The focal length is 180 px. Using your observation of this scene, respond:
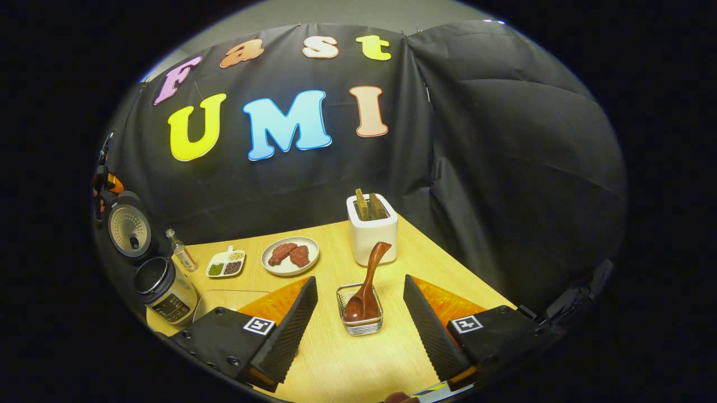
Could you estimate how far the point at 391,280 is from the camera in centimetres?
42.3

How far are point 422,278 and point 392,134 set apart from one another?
2.375ft

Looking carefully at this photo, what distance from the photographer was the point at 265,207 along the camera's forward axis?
670mm

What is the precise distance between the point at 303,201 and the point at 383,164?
1.378 feet

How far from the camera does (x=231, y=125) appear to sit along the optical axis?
49.8 cm

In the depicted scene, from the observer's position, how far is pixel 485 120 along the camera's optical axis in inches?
20.60

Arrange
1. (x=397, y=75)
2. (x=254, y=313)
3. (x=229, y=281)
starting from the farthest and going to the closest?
(x=397, y=75) → (x=229, y=281) → (x=254, y=313)

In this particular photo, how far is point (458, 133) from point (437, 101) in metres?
0.24

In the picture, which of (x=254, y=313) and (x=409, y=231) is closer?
(x=254, y=313)

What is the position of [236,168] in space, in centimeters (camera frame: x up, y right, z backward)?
(17.0, -49.3, -57.0)

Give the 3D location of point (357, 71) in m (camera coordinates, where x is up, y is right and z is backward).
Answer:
(0.724, -0.012, -0.615)

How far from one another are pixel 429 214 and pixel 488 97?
0.75 m

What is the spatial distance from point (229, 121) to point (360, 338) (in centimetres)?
88.8

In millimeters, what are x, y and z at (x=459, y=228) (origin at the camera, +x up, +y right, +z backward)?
(-126, 495, -793)

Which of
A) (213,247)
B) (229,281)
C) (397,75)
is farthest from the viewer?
(397,75)

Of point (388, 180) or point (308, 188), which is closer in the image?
point (308, 188)

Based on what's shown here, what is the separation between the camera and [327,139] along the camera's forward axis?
2.243ft

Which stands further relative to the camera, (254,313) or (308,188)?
(308,188)

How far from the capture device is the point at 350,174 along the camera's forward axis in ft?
2.56

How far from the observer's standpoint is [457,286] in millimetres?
363

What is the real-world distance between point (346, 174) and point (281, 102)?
45.9 cm

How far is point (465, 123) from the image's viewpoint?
0.63 metres

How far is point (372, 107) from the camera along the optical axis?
0.71 m
